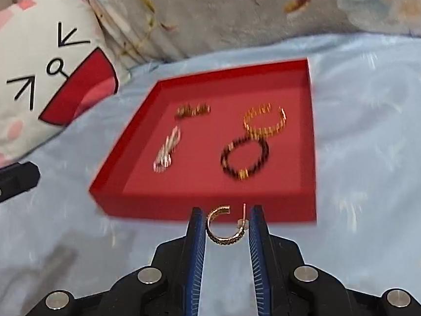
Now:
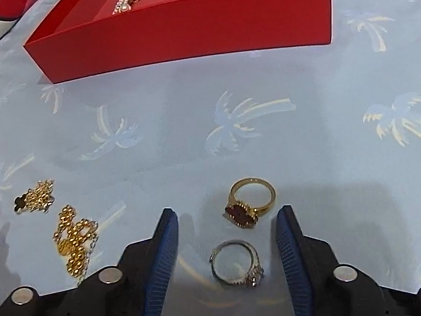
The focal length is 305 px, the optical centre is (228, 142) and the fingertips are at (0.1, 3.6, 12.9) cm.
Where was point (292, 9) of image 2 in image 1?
[288, 205]
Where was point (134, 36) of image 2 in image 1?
[175, 206]
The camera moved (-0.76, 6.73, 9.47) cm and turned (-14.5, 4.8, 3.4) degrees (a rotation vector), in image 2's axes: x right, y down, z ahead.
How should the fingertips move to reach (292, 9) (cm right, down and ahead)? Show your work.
Same point in image 1: (288, 205)
Lens distortion: too large to triangulate
Depth ≈ 17.1 cm
Right of the camera ≈ 3.9 cm
Down from the camera ≈ -8.2 cm
From the fingertips = (right, down, depth) - fingertips = (3.9, -8.2, 17.1) - (0.1, 3.6, 12.9) = (3.8, -11.8, 4.2) cm
Would closing now pinch that exact spot? no
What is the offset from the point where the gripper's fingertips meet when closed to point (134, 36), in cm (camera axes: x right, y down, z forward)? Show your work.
Same point in image 1: (175, 206)
Lens distortion: too large to triangulate
Depth ≈ 19.7 cm
Right of the camera ≈ -6.6 cm
Down from the camera ≈ -7.4 cm
From the fingertips = (right, down, depth) - fingertips = (-6.6, -7.4, 19.7) - (0.1, 3.6, 12.9) = (-6.7, -11.0, 6.8) cm
Would closing now pinch that exact spot? no
